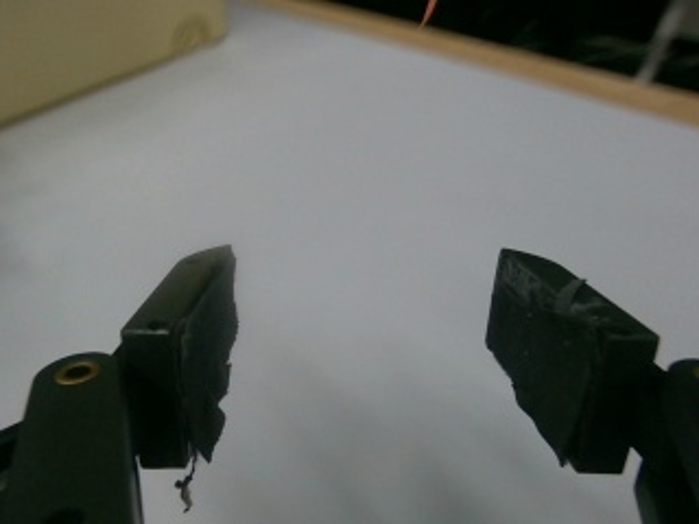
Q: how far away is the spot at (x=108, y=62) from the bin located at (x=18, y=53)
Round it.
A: 3 inches
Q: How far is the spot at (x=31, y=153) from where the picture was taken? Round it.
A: 13 inches
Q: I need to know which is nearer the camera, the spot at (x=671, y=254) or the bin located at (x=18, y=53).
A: the spot at (x=671, y=254)
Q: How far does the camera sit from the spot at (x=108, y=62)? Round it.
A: 16 inches
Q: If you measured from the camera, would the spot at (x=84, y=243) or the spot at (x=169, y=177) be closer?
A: the spot at (x=84, y=243)
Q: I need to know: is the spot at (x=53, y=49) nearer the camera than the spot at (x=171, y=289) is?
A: no
